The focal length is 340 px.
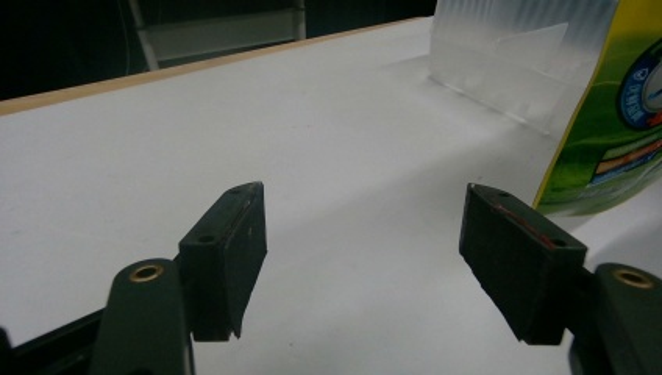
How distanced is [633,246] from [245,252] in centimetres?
25.3

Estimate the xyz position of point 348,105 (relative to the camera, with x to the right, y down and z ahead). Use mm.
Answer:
(18, -85, 349)

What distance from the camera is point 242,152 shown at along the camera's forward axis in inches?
11.06

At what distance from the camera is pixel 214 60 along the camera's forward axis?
43.6 cm

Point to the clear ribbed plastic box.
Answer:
(517,47)

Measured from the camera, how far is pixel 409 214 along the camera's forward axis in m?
0.232

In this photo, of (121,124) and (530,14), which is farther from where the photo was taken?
(530,14)

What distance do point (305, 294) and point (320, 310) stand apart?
1.3cm

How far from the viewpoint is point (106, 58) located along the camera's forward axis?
4.924 ft

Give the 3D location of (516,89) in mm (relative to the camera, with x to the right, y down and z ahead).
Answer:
(173, -92, 316)

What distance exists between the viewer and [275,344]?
162 millimetres

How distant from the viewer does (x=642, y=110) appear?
5.61 inches

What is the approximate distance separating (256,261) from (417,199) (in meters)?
0.170

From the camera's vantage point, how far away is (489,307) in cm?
18.1

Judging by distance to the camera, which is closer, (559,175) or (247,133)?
(559,175)

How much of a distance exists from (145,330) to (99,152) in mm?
279

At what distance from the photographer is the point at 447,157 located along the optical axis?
284 mm

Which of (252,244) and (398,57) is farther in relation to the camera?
(398,57)
